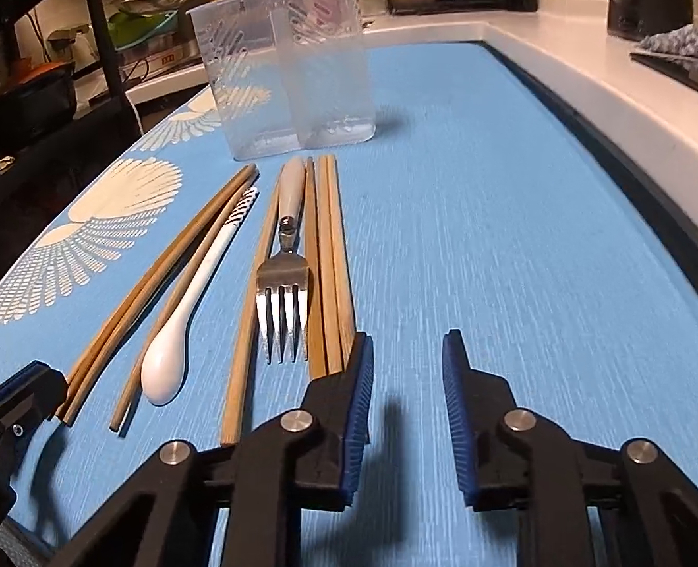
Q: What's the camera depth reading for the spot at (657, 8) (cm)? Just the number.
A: 34.9
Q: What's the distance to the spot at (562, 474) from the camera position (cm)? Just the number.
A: 6.1
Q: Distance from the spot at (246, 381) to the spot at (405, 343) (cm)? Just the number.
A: 6.6
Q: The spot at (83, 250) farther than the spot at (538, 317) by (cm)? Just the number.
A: 13.4
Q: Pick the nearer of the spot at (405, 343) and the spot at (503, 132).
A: spot at (405, 343)
